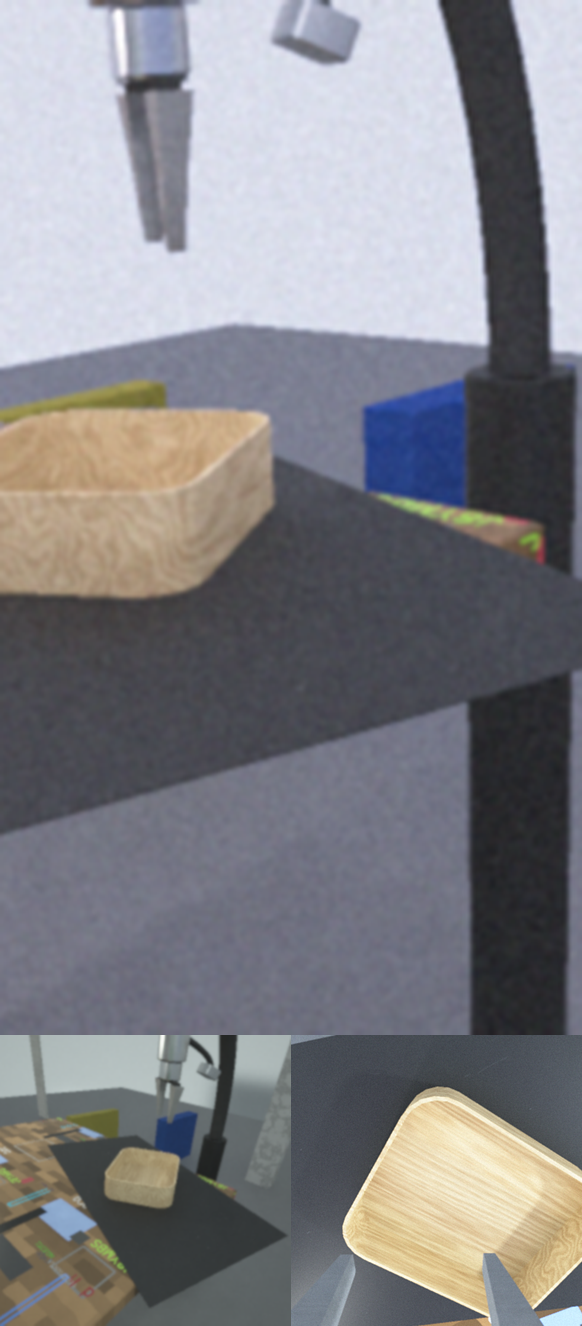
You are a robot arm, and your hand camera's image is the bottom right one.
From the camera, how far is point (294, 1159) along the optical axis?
0.907ft

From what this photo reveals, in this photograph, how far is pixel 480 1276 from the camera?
12.69 inches

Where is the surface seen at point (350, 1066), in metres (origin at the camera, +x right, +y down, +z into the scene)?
(-0.071, -0.094, 0.238)

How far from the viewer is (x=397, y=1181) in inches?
10.95

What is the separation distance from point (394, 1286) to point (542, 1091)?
25.8 centimetres

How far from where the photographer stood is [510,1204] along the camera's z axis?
0.284 m

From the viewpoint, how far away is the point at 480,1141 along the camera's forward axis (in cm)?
25.7

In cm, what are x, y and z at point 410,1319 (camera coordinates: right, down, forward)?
(-3.2, 16.9, 36.0)

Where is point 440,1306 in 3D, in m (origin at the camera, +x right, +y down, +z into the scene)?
(0.005, 0.150, 0.350)

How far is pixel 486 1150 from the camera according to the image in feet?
0.856

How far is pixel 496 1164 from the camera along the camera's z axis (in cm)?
26.6

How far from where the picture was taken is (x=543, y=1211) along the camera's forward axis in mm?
285

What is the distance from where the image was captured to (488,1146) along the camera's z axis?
0.259 meters
